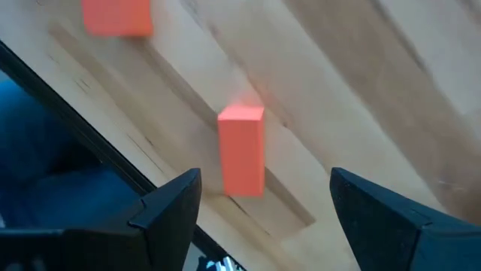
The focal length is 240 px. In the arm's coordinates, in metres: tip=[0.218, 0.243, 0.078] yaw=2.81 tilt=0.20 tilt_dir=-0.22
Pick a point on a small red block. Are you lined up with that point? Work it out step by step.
Small red block: pixel (240, 150)
Where the gripper would land: (281, 119)
Gap right in the picture ≈ -0.025 m
Gap up in the picture ≈ -0.014 m
Picture right, in the arm's axes = (cos(yaw), sin(yaw)) = (cos(2.81), sin(2.81)) = (-0.946, 0.326)
Picture up, in the arm's axes = (-sin(yaw), cos(yaw)) = (-0.326, -0.946)
Move = gap right * picture right + gap up * picture up = -0.025 * (-0.946, 0.326) + (-0.014) * (-0.326, -0.946) = (0.028, 0.005) m
New position = tip + move = (0.218, 0.243) + (0.028, 0.005) = (0.246, 0.248) m
Distance to move = sqrt(0.028^2 + 0.005^2) = 0.028 m
Lined up (within 0.02 m)? 0.028 >= 0.02, so no
